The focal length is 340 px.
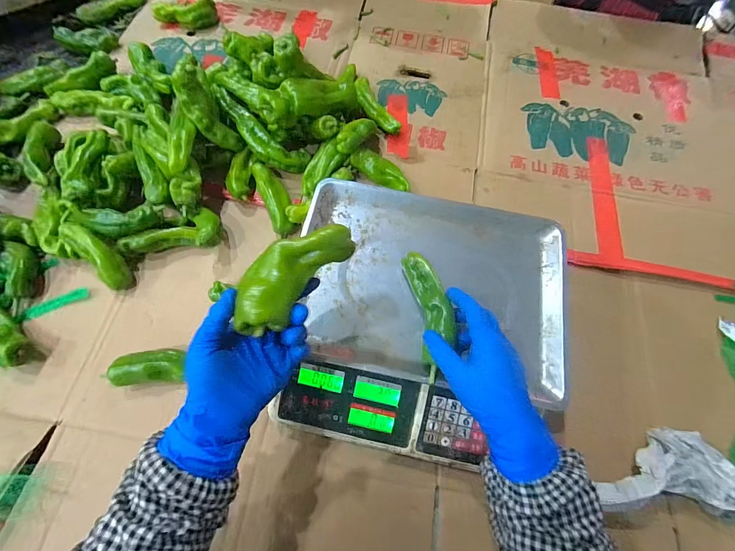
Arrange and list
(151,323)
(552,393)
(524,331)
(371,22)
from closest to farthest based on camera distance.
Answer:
(552,393) → (524,331) → (151,323) → (371,22)

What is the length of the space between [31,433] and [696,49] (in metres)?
1.37

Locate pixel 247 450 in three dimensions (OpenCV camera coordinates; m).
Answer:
(-0.155, 0.226, 0.437)

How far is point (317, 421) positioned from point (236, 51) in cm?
59.9

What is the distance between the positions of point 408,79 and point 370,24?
0.644 feet

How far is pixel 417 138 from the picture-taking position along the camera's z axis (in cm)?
63.8

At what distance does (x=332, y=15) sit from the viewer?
774mm

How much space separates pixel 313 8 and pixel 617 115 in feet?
2.30

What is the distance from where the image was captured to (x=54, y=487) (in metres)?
0.40

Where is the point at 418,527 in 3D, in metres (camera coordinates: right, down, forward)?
(0.062, 0.308, 0.415)

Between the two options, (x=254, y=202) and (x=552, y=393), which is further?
(x=254, y=202)

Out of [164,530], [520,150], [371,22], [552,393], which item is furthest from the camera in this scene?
[371,22]

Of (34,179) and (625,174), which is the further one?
(625,174)

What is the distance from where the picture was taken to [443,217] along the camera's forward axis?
1.527 ft

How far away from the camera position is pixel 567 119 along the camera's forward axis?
0.67 meters

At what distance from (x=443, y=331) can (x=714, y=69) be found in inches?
36.50

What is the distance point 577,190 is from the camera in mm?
606

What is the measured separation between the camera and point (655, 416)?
19.17 inches

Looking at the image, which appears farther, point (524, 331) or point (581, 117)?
point (581, 117)

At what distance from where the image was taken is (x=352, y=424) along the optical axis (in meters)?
0.42

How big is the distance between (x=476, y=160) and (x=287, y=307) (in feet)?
1.62

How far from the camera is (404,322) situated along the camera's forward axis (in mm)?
410

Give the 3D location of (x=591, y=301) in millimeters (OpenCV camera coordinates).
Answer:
(353, 42, 534)
